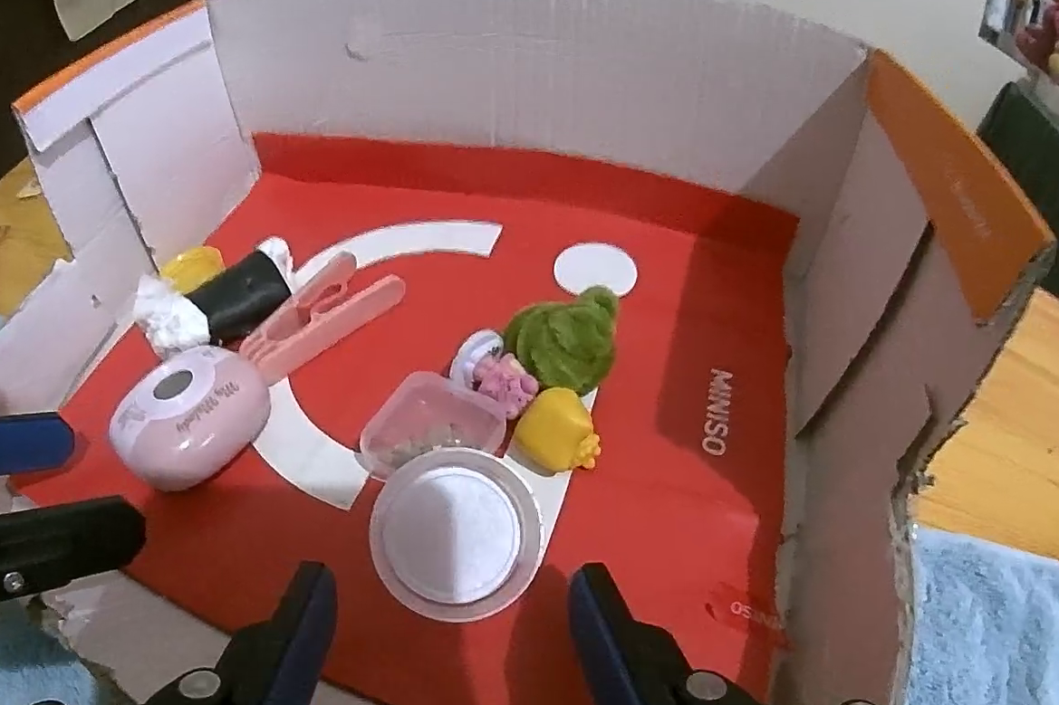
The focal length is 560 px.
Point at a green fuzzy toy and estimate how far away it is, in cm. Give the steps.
Position in the image: (561, 345)
Edge pixels: (519, 362), (613, 333)
Span in pixels = sqrt((613 - 519)^2 + (362 - 333)^2) = 98 px
Actual span: about 2.8 cm
Distance = focal length * actual span / span in pixels = 560 * 2.8 / 98 = 16.0 cm
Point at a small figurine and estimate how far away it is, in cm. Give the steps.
Position in the image: (555, 434)
Edge pixels: (527, 408), (596, 457)
Span in pixels = sqrt((596 - 527)^2 + (457 - 408)^2) = 85 px
Actual span: about 2.3 cm
Distance = focal length * actual span / span in pixels = 560 * 2.3 / 85 = 15.2 cm
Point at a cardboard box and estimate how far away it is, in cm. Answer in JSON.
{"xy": [913, 263], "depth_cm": 9.7}
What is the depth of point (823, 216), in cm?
16.7
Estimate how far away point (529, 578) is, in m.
0.134
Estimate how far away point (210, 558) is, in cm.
14.7
